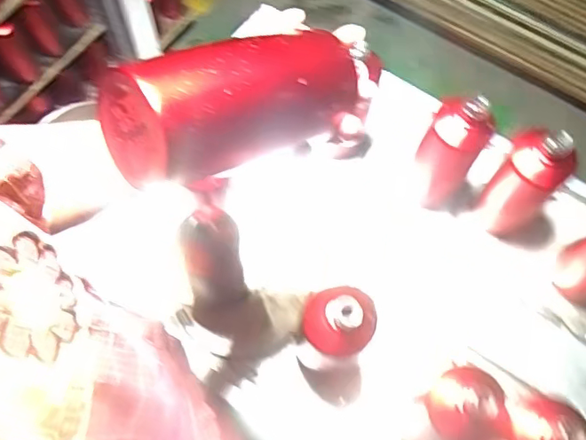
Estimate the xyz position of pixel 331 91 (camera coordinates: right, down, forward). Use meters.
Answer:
(0.026, -0.088, 0.372)

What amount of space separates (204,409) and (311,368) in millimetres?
158

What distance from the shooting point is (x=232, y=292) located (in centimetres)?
66.1

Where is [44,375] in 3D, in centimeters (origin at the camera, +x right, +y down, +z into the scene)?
(-12.0, 7.6, 26.4)

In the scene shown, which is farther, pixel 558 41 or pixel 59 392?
pixel 558 41

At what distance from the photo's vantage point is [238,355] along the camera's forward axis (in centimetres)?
69.3

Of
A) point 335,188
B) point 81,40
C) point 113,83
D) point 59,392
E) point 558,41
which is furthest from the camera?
point 558,41

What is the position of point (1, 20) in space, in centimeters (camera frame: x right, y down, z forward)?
(-58.2, -39.8, 108.6)

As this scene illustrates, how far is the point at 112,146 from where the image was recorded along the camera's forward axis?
1.098 feet

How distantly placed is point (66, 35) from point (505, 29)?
117.9 cm

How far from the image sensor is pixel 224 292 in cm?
66.2

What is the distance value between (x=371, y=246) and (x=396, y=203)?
78 mm

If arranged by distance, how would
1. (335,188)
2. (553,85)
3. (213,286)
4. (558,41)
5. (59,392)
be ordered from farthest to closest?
1. (553,85)
2. (558,41)
3. (335,188)
4. (213,286)
5. (59,392)

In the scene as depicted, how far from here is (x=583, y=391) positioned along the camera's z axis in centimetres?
67.7

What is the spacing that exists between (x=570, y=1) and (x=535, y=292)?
0.978 meters

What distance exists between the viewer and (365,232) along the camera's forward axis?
2.855ft

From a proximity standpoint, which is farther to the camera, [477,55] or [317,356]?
[477,55]

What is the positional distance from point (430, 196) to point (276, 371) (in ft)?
1.076

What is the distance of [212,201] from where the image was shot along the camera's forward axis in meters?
0.610

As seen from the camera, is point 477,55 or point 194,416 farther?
point 477,55

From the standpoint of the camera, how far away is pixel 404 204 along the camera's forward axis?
2.782 feet

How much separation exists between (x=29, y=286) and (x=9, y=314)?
0.067 feet

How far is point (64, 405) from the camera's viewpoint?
273 millimetres
